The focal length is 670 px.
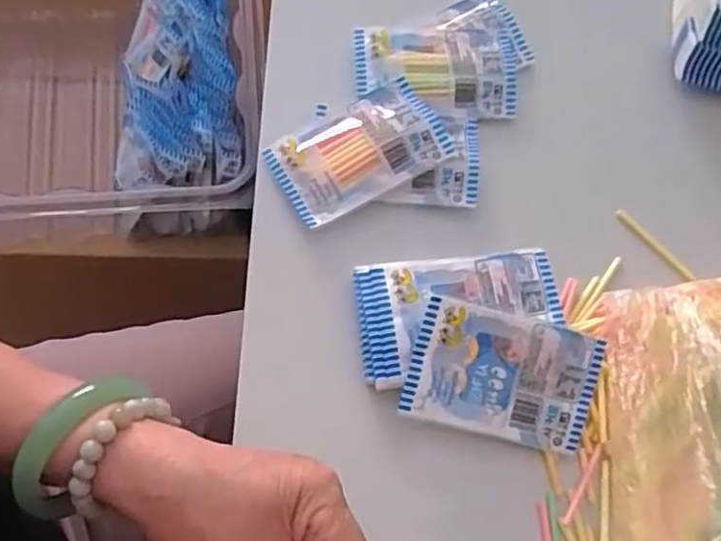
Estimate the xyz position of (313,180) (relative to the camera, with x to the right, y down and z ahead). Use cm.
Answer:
(-3.0, -5.3, 41.7)

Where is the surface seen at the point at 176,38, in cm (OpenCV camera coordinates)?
(-18.0, -22.0, 66.6)

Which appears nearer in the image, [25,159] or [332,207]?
[332,207]

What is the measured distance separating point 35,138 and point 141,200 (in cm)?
27.6

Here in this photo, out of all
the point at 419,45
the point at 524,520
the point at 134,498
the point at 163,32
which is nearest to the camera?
the point at 134,498

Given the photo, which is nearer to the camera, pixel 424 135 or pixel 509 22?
pixel 424 135

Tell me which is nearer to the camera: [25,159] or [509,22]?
[509,22]

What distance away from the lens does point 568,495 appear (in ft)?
1.20

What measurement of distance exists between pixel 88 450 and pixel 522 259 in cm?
25.8

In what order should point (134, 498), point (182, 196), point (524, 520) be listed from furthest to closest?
point (182, 196), point (524, 520), point (134, 498)

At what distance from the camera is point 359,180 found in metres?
0.42

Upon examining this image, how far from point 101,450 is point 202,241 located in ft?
1.30

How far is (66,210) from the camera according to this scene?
52.1cm

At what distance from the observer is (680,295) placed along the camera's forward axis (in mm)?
393

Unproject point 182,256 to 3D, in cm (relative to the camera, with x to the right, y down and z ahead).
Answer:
(-17.7, -1.1, 65.6)

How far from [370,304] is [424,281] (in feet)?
0.11

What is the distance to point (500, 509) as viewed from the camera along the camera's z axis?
35.7 cm

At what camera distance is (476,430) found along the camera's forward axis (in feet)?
1.20

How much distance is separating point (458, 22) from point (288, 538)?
1.191 feet

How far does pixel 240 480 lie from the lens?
0.27 metres

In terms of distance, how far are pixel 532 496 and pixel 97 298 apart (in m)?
0.49

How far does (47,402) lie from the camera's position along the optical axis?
28.3 cm

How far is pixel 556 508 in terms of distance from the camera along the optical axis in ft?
1.19
